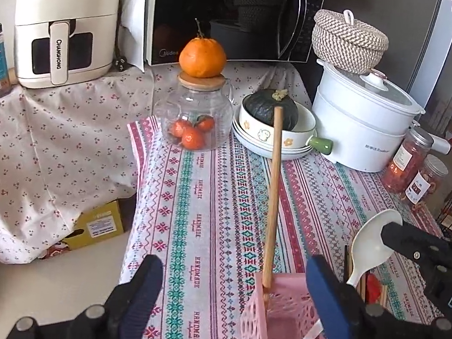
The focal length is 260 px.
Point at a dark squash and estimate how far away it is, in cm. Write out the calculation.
Location: (260, 104)
Opposite edges: (244, 99), (298, 113)
Span in the image = √((298 − 244)² + (113 − 99)²) = 56 px
Actual span ≈ 10.2 cm
Depth = focal length × actual span ÷ span in the image = 260 × 10.2 ÷ 56 = 47.4 cm
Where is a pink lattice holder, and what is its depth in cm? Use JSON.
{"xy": [262, 338], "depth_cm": 16.5}
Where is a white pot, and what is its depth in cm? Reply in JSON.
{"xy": [365, 148], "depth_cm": 45.5}
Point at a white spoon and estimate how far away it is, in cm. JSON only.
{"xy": [370, 253], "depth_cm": 17.4}
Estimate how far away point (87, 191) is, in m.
0.55
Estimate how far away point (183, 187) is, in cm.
39.5
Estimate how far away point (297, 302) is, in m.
0.24
